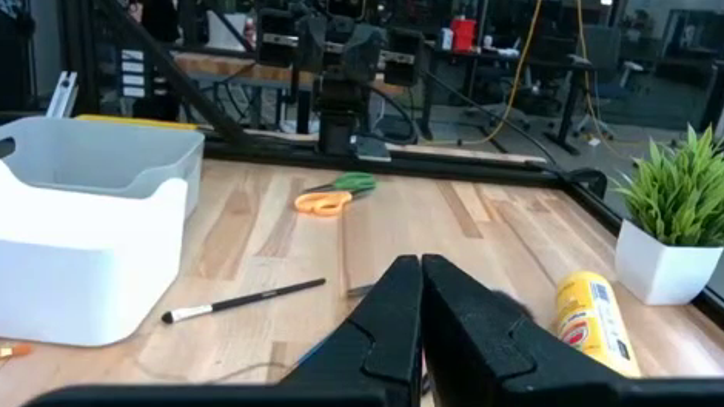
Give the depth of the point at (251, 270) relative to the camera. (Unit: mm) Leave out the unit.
468
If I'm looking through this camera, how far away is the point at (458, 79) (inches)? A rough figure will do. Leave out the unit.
169
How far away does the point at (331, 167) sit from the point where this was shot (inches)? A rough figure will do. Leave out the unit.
30
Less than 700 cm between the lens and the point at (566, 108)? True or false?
true
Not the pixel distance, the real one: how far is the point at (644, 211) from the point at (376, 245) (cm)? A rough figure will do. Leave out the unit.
27
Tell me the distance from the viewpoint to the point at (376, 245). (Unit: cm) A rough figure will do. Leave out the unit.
54
